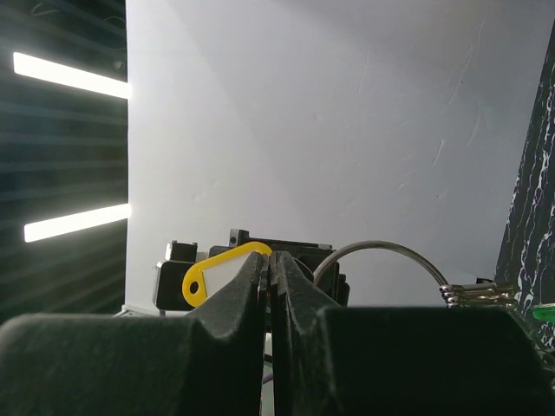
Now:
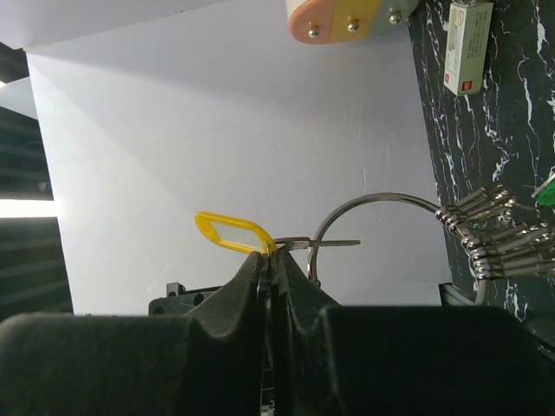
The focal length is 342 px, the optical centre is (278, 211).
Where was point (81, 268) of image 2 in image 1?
[141, 162]
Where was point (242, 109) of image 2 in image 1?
[332, 40]
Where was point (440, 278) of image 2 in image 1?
[482, 272]
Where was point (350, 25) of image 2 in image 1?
out of view
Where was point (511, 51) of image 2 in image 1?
out of view
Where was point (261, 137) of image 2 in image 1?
[344, 77]
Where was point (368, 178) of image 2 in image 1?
[444, 152]
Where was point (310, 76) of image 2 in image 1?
[418, 19]
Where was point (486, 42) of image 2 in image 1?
out of view
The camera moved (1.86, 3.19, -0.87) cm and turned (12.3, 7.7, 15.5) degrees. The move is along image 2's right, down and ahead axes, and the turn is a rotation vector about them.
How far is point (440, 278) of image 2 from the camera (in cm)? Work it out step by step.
Same point in image 1: (482, 272)
Lens distortion: small
Without the rotation = (482, 272) rotated by (-12.3, -7.7, -15.5) degrees = (450, 293)
Disparity in y = 293 − 278 = 15 px
Pixels from centre = 293 − 211 = 82 px
Depth = (focal length × move down − pixels from centre × move ahead) / disparity = (342 × 3.19 − 82 × (-0.87)) / 15 = (1090.98 − (-71.34)) / 15 = 1162.32 / 15 = 77.5 cm
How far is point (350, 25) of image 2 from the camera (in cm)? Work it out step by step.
Same point in image 1: out of view, so can't triangulate
Estimated depth ≈ 62.7 cm
